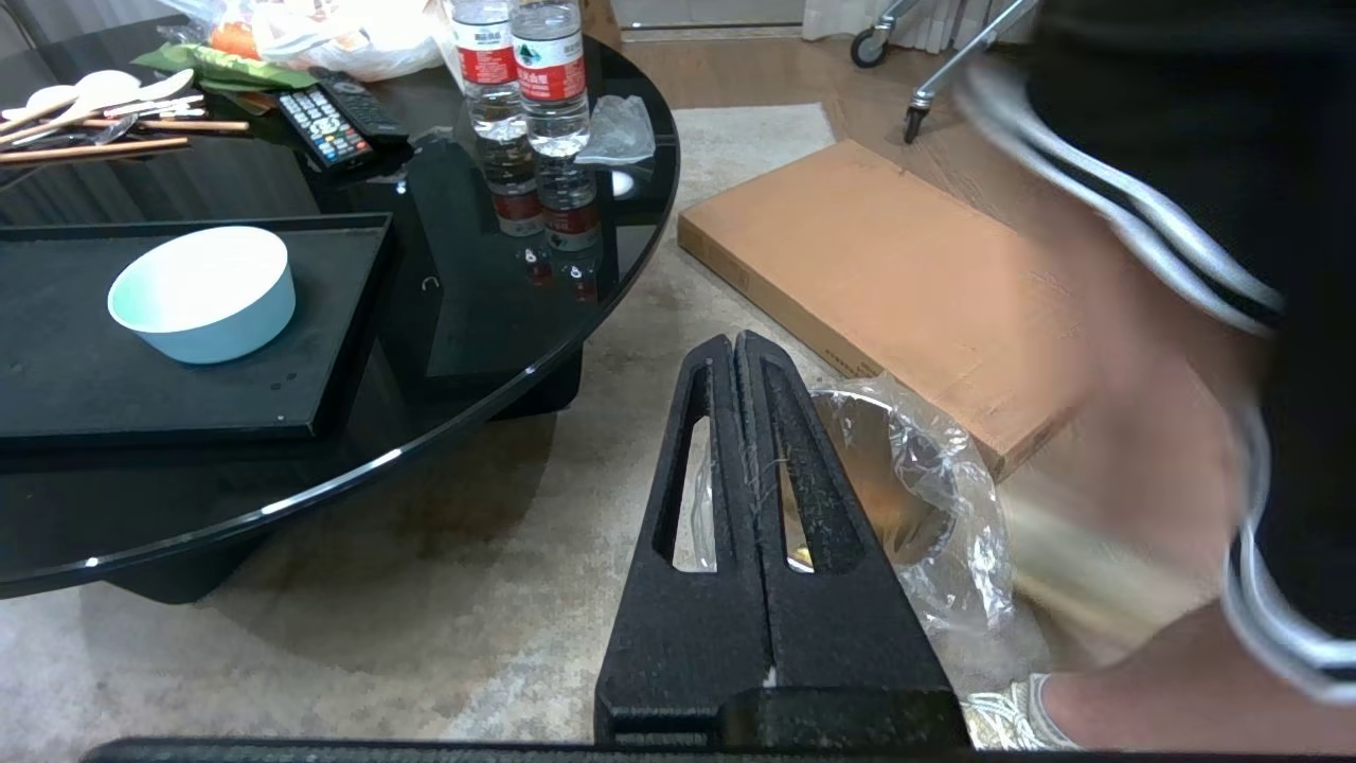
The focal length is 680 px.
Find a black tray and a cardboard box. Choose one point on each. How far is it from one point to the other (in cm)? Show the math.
Black tray: pixel (96, 393), depth ≈ 47.3 cm
Cardboard box: pixel (906, 284), depth ≈ 111.8 cm
Gap in the image plane ≈ 80.2 cm
Depth gap = 111.8 - 47.3 = 64.5 cm
Distance = √(gap in the image plane² + depth gap²) = √(80.2² + 64.5²) = 102.9 cm
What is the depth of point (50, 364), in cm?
48.8
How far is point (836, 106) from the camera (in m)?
1.641
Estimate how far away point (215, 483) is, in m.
0.446
